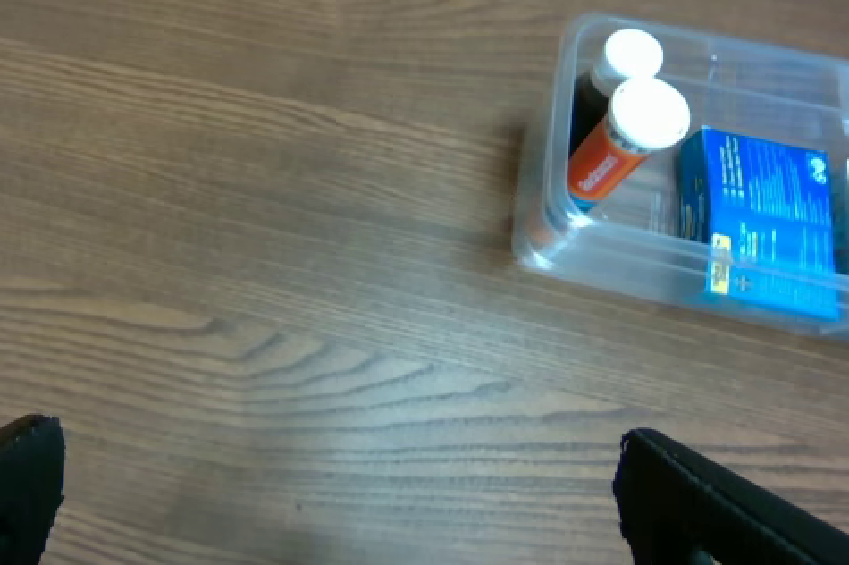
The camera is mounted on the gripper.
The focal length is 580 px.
How far is the container at (x=814, y=101) laterally from where the fingertips are? -> right 27.8cm
find the forward offset of the container at (x=814, y=101) from the fingertips along the gripper's axis -> 26.9cm
